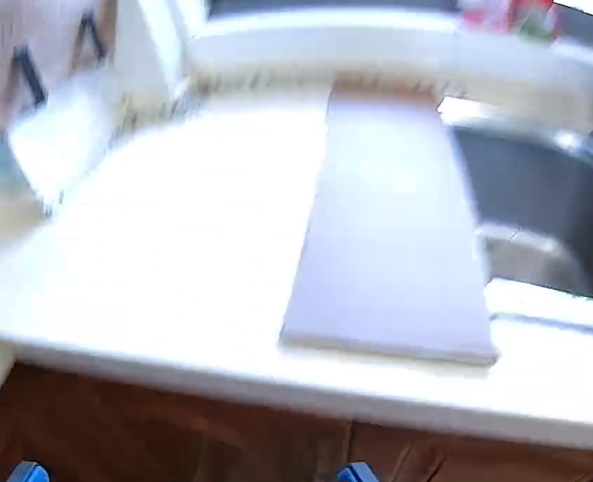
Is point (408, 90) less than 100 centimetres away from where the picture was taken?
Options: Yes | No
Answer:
Yes
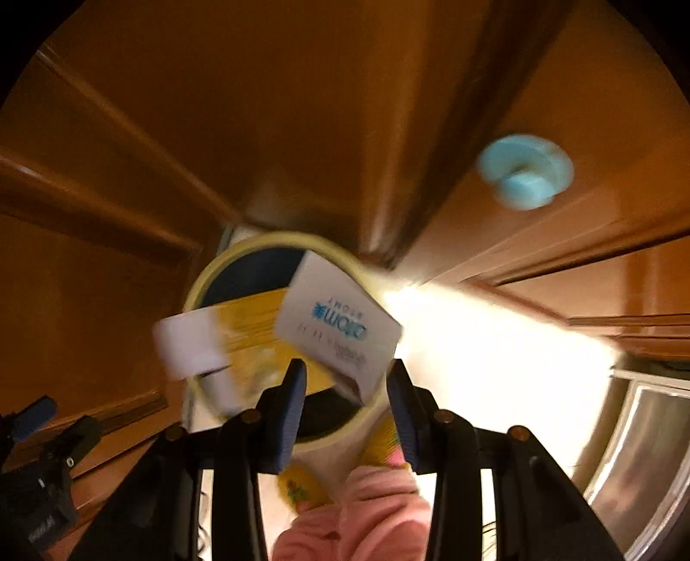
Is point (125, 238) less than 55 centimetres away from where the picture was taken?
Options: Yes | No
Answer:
Yes
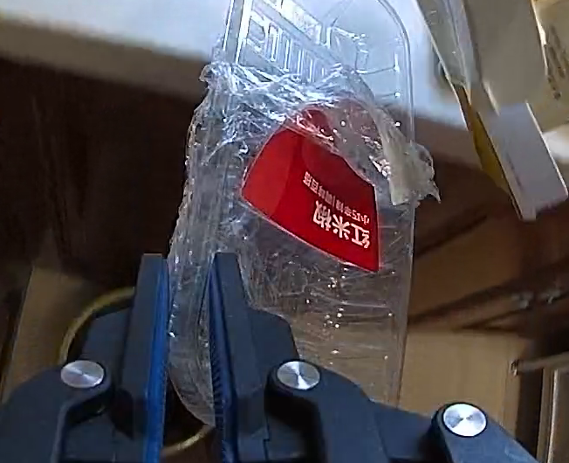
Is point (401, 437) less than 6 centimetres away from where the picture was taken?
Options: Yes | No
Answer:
No
